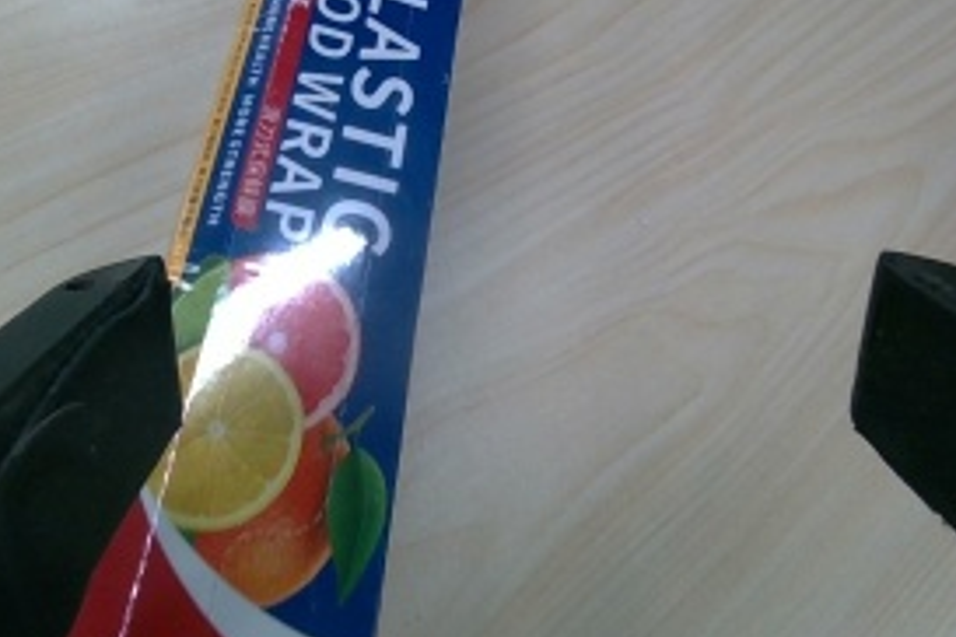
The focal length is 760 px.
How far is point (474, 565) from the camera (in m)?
0.182
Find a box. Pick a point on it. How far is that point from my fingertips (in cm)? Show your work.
Where the fingertips would meet: pixel (506, 288), depth: about 11.4 cm
Box: pixel (243, 561), depth: about 12.4 cm
Ahead = object depth - fingertip depth = 12.4 - 11.4 = 1.0 cm
Right of the fingertips: about -4.2 cm
Down from the fingertips: about 4.5 cm
Distance = sqrt(ahead^2 + right^2 + down^2) = sqrt(1.0^2 + (-4.2)^2 + 4.5^2) = 6.2 cm
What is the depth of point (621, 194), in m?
0.234
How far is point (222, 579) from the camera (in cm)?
12.2
